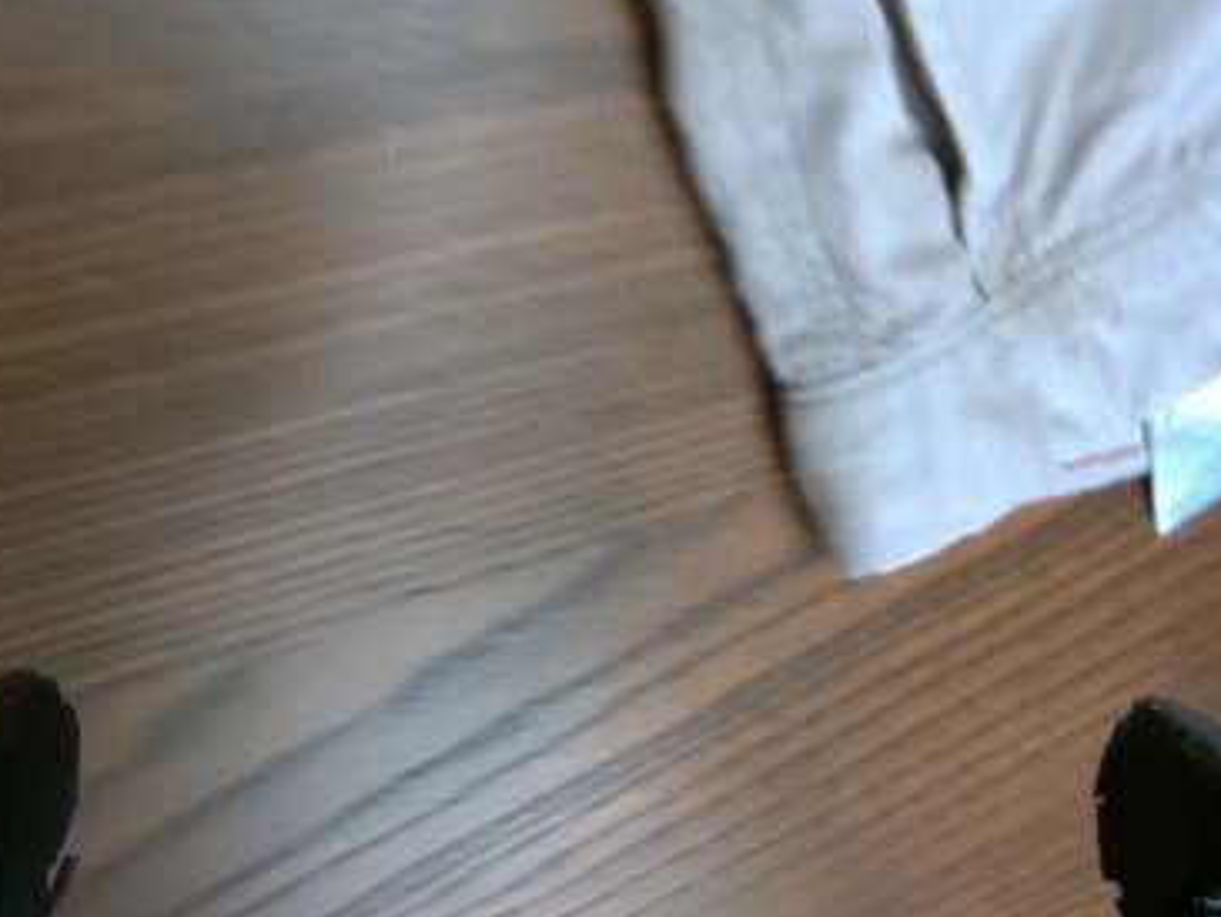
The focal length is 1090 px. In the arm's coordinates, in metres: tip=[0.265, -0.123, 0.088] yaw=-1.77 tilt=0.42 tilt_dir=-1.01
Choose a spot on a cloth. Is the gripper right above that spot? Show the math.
Cloth: at (1162, 28)
Where the gripper would land: (411, 448)
Error right in the image ≈ 0.157 m
Error up in the image ≈ 0.079 m
Image right, in the arm's axes = (cos(yaw), sin(yaw)) = (cos(-1.77), sin(-1.77)) = (-0.198, -0.980)
Image up, in the arm's axes = (-sin(yaw), cos(yaw)) = (0.980, -0.198)
Move = error right × image right + error up × image up = 0.157 × (-0.198, -0.980) + 0.079 × (0.980, -0.198) = (0.046, -0.170) m
New position = tip + move = (0.265, -0.123) + (0.046, -0.170) = (0.311, -0.293) m
Distance to move = √(0.046² + (-0.170)²) = 0.176 m
Lined up (within 0.02 m)? 0.176 ≥ 0.02, so no
